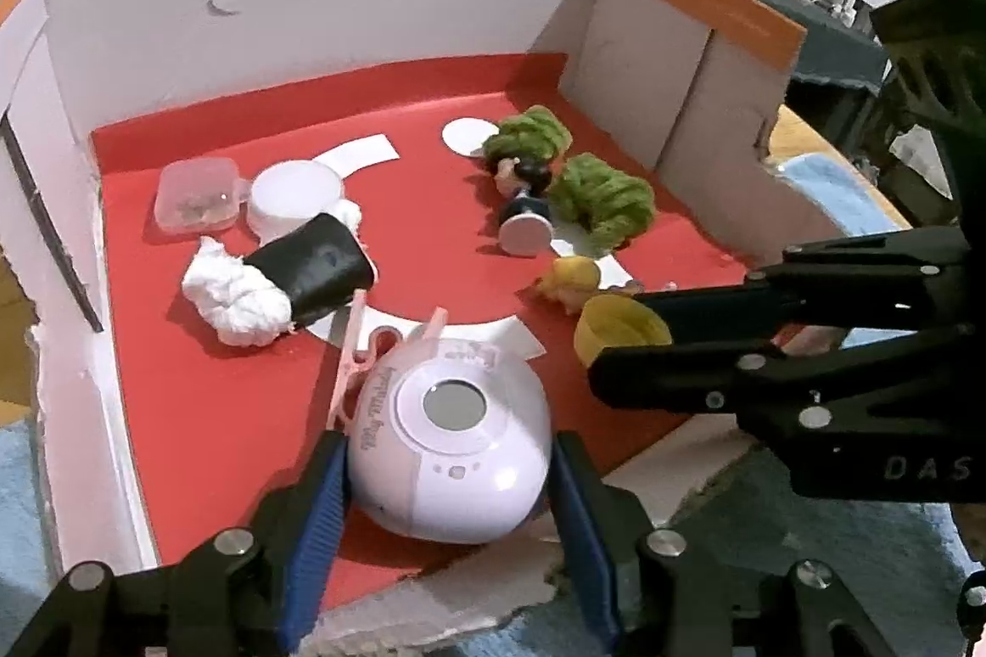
To land on the white rabbit-shaped gadget, should the yellow cup move up or down on screen? Format: JSON -> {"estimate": "down"}
In this photo, which way must the white rabbit-shaped gadget travel vertically to reach the white lid: up or down? Format: JSON -> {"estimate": "up"}
Looking at this image, is the yellow cup placed to the right or the left of the white-and-black sushi toy? Format: JSON -> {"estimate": "right"}
Judging by the photo, is the red-floored cardboard box at (296, 4) more to the left or more to the right than the yellow cup? Format: JSON -> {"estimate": "left"}
To place the white rabbit-shaped gadget at the white-and-black sushi toy, which direction across the image would it travel, left or right? Format: JSON -> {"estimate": "left"}
Can you tell me if the white rabbit-shaped gadget is too wide for a gripper that opens to 2 cm? Format: JSON -> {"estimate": true}
